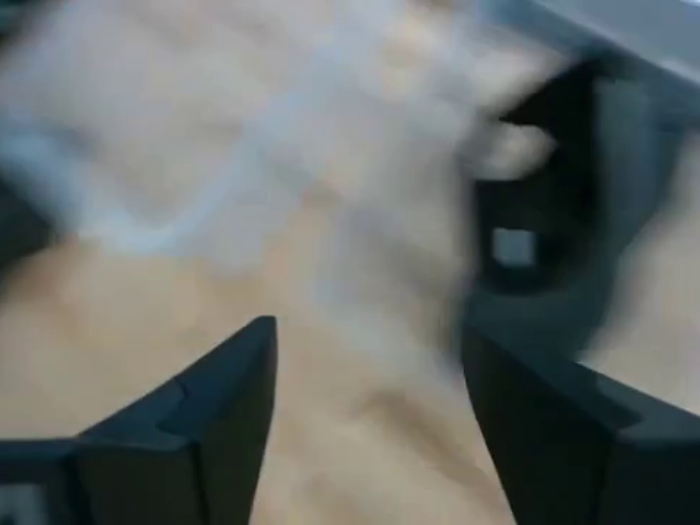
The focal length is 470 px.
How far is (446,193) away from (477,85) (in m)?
0.110

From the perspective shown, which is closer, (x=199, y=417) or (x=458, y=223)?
(x=199, y=417)

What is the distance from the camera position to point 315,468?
0.357 metres

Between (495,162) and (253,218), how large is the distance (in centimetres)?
21.7

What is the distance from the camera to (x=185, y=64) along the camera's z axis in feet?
1.596

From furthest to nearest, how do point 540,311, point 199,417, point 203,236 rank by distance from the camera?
point 203,236, point 540,311, point 199,417

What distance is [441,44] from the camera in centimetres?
44.9

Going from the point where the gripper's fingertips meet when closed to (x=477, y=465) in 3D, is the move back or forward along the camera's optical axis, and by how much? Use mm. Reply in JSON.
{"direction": "forward", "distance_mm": 233}

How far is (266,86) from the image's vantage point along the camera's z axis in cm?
46.4

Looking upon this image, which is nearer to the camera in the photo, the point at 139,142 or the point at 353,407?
the point at 353,407

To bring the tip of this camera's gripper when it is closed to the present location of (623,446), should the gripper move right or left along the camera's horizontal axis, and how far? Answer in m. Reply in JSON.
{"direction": "right", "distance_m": 0.026}

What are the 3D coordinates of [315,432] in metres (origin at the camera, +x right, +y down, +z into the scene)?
(-0.027, 0.132, 0.365)

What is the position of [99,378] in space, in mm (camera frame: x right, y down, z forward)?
(-218, 101, 401)

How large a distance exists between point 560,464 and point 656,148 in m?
0.407

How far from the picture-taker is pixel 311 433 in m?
0.365

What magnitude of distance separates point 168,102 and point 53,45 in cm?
17.9

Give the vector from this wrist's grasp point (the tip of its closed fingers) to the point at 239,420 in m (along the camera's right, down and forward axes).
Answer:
(-0.024, 0.006, -0.035)

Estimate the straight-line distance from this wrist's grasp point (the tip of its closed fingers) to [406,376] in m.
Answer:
0.271

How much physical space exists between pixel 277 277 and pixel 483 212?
18.0 centimetres

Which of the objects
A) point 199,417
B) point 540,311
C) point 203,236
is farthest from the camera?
point 203,236

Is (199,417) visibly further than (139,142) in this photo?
No

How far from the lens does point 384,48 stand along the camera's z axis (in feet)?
1.500

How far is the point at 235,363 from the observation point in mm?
79

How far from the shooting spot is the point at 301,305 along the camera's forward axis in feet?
1.300

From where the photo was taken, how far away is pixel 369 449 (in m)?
0.356

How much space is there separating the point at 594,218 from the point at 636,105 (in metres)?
0.107

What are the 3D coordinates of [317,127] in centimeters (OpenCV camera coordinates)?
(-3.1, -12.7, 44.3)
